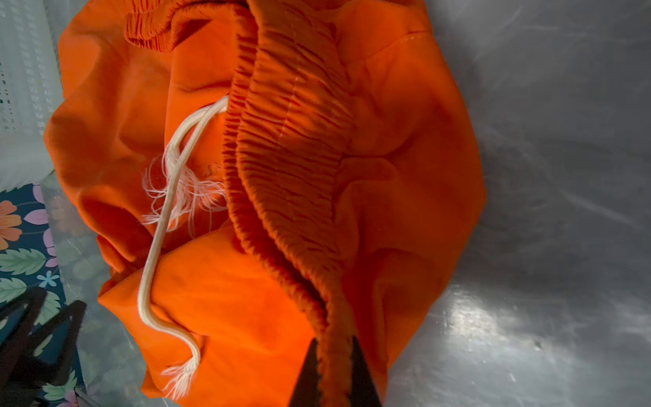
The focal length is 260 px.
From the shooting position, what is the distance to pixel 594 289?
0.310ft

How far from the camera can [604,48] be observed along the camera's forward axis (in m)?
0.085

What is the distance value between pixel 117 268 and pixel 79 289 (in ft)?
1.289

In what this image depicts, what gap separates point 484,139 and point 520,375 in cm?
9.7

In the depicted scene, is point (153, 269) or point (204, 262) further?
point (153, 269)

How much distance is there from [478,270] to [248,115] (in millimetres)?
119

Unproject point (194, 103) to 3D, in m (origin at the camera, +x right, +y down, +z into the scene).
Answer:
(-0.079, -0.057, 0.160)

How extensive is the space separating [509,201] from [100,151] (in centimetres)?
27.2

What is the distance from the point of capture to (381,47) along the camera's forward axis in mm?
111

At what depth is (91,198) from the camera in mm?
192

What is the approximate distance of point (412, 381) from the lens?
0.460 ft

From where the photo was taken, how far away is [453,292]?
0.401 feet

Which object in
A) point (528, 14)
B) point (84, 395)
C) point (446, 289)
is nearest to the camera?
point (528, 14)

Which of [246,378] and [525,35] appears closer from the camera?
[525,35]

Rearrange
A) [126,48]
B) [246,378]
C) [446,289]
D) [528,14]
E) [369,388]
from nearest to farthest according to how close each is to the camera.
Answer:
[369,388], [528,14], [446,289], [246,378], [126,48]

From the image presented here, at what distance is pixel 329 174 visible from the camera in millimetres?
118

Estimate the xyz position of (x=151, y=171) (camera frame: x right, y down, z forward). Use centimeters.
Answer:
(-12.7, -2.2, 19.4)

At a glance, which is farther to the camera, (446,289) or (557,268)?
(446,289)

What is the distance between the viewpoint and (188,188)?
0.169 metres

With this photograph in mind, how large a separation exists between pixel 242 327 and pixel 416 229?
101mm

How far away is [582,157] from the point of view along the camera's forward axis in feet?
0.300

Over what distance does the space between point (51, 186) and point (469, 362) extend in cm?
68.5

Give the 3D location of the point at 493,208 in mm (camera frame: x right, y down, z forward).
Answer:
(71, 2, 109)
